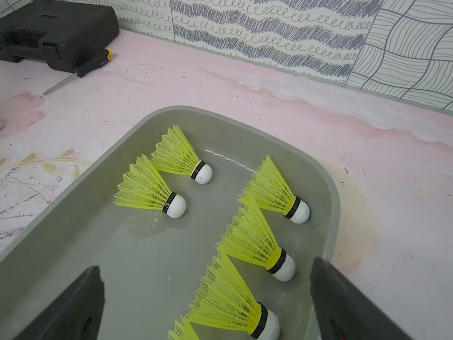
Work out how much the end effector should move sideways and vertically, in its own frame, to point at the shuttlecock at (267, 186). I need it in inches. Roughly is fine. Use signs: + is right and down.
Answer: [3, 3]
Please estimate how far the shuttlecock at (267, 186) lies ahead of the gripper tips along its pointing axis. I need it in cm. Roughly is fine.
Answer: 16
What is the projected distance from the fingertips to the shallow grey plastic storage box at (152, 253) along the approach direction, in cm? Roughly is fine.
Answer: 13
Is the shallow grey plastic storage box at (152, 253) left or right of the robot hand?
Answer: left
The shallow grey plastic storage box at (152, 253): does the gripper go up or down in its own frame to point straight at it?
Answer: down
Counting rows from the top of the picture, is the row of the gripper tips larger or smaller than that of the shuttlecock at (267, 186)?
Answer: larger
